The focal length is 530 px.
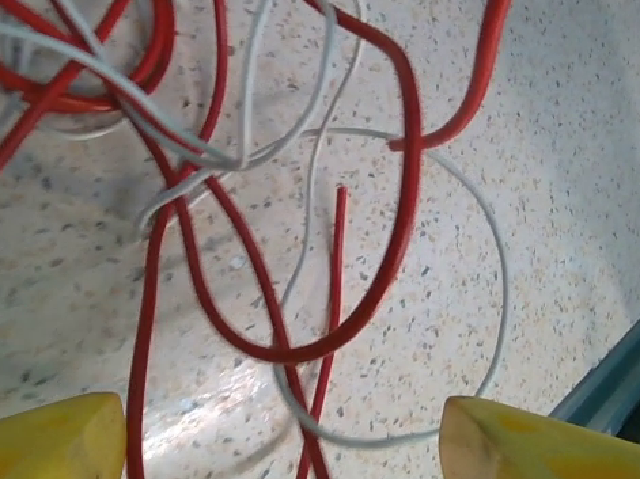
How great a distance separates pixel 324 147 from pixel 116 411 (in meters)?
0.113

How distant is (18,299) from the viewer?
4.46 inches

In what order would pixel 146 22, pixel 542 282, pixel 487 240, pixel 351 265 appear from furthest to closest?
pixel 542 282, pixel 487 240, pixel 351 265, pixel 146 22

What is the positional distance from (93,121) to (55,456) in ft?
0.280

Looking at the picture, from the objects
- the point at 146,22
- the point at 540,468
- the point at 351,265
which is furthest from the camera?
the point at 351,265

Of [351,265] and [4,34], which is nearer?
[4,34]

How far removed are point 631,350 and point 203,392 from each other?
0.949 ft

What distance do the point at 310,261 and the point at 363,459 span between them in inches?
2.80

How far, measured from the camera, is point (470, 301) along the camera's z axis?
0.226 m

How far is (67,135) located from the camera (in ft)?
0.395

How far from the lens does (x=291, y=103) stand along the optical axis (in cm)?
16.7

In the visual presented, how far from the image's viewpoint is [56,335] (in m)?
0.119

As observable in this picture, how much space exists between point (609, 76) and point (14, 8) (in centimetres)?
32.9

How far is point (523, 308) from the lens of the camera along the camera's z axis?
253mm

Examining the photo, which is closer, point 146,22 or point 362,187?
point 146,22

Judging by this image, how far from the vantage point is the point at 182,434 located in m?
0.139

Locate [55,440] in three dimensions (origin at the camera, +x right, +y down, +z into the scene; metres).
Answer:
(-0.036, 0.028, 0.070)

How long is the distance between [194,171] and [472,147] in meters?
0.136

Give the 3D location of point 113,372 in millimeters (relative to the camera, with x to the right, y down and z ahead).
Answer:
(-51, 33, 127)

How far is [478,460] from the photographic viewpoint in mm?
80

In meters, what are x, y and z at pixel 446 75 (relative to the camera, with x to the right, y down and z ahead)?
(0.052, -0.068, 0.222)

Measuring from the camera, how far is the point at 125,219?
0.130m
